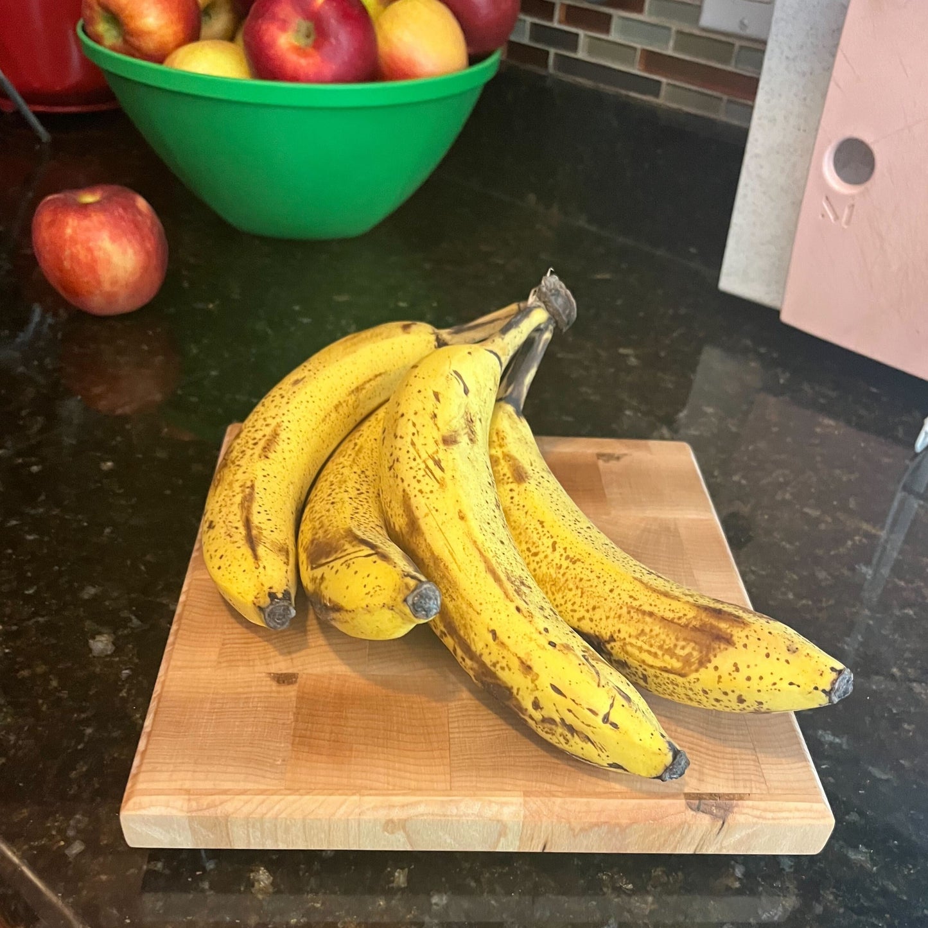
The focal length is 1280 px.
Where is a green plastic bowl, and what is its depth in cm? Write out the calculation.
Position in the image: (293, 142)
Edge pixels: (137, 127), (446, 149)
Size in the image = √((446 − 137)² + (149 − 127)²) = 310 px
Actual size ≈ 17.6 cm
Depth = focal length × actual size ÷ size in the image = 1280 × 17.6 ÷ 310 = 72.7 cm
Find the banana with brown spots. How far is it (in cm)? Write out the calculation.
Position in the image: (492, 563)
Edge pixels: (414, 367), (596, 763)
Size in the image = √((596 − 414)² + (763 − 367)²) = 436 px
Actual size ≈ 16.8 cm
Depth = focal length × actual size ÷ size in the image = 1280 × 16.8 ÷ 436 = 49.3 cm
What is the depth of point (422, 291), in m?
0.798
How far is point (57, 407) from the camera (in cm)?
66.9
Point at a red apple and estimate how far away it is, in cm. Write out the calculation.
Position in the image: (99, 248)
Edge pixels: (41, 203), (155, 292)
Size in the image = √((155 − 41)² + (292 − 203)²) = 145 px
Actual size ≈ 8.1 cm
Depth = focal length × actual size ÷ size in the image = 1280 × 8.1 ÷ 145 = 71.5 cm
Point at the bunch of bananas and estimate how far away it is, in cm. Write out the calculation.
Position in the image: (481, 542)
Edge pixels: (258, 408), (824, 704)
Size in the image = √((824 − 258)² + (704 − 408)²) = 639 px
Actual size ≈ 25.6 cm
Depth = focal length × actual size ÷ size in the image = 1280 × 25.6 ÷ 639 = 51.3 cm
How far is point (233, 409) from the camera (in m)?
0.682
